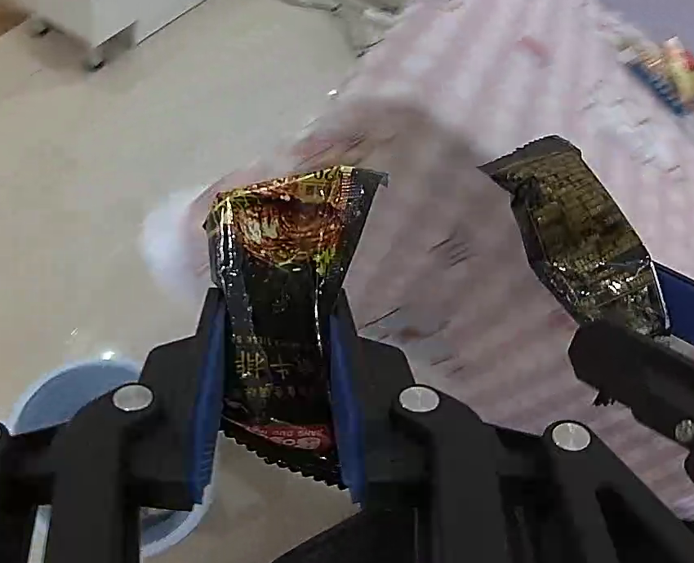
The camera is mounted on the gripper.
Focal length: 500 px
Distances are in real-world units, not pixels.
measured distance point (x=406, y=121) to point (x=560, y=365) ... 17.2 centimetres.
point (x=192, y=203) camera distance ... 27.9 centimetres.
nearer item, point (x=137, y=16) vs point (x=443, y=254) ... Point (x=443, y=254).
nearer item, point (x=28, y=352) vs point (x=560, y=365) ... Point (x=560, y=365).
deeper object, point (x=406, y=121) vs point (x=141, y=19) ... Point (x=141, y=19).
